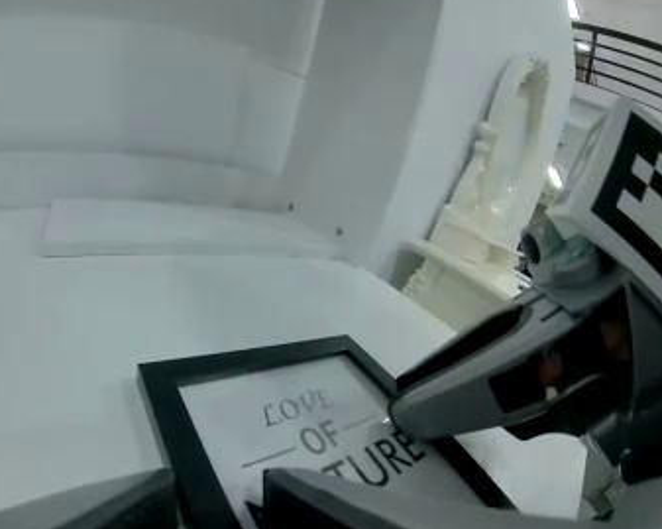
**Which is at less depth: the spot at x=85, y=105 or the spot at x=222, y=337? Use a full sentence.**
The nearer to the camera, of the spot at x=85, y=105 and the spot at x=222, y=337, is the spot at x=222, y=337.

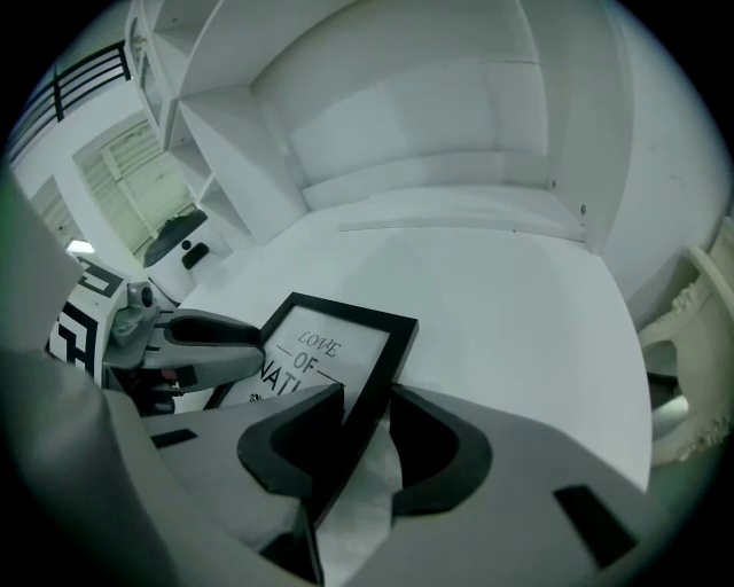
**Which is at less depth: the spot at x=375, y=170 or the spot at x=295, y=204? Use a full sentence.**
The nearer to the camera, of the spot at x=375, y=170 and the spot at x=295, y=204, is the spot at x=375, y=170.

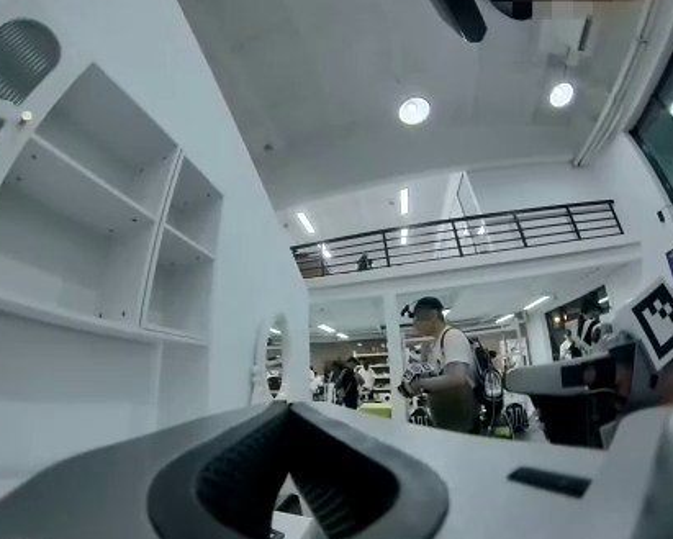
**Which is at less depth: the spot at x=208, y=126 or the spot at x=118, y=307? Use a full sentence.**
The nearer to the camera, of the spot at x=208, y=126 and the spot at x=118, y=307, is the spot at x=118, y=307.

